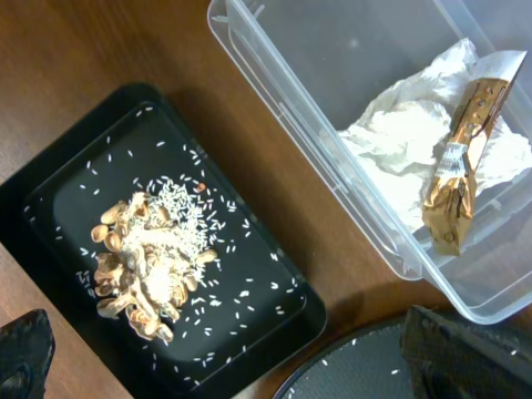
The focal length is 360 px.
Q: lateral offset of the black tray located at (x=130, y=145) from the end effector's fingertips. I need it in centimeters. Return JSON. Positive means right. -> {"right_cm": -9.2}
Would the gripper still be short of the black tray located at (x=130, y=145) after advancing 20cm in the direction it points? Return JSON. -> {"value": true}
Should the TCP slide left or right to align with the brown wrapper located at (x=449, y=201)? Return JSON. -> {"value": "right"}
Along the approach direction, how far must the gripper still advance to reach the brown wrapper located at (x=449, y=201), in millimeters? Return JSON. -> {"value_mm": 201}
